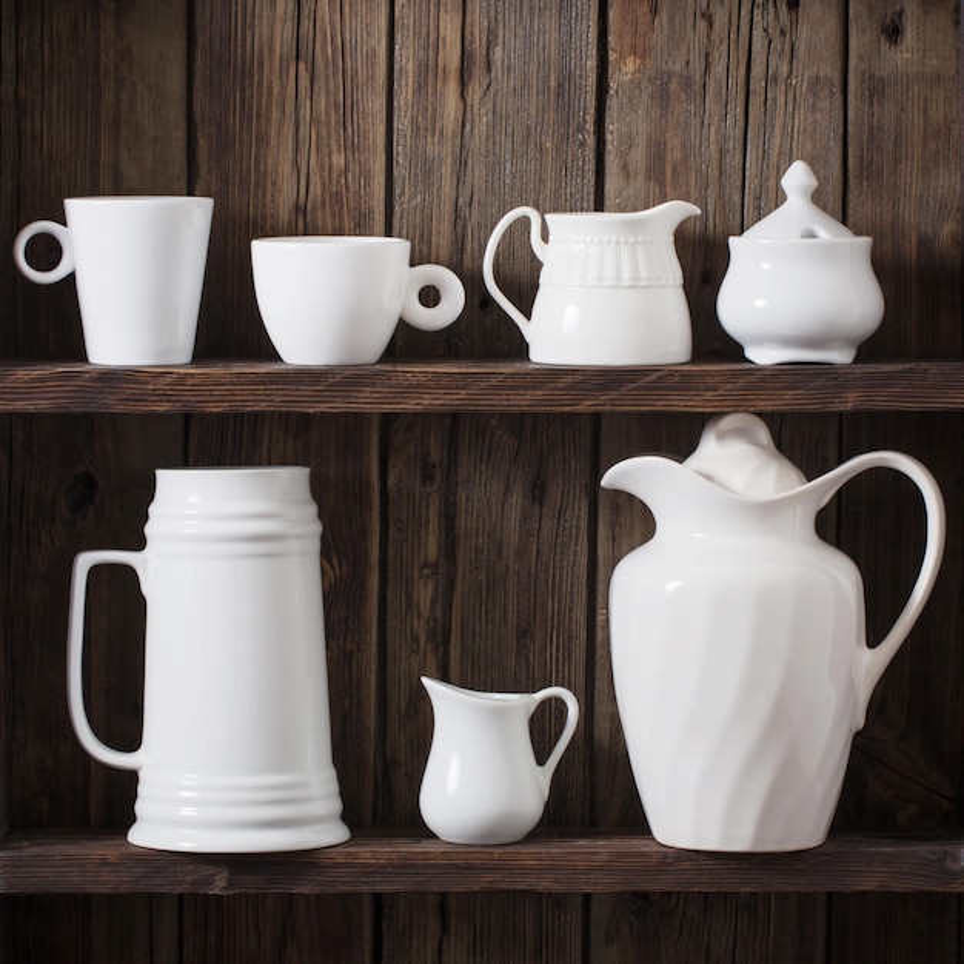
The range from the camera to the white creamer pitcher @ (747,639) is 5 ft.
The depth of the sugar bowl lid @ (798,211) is 5 ft.
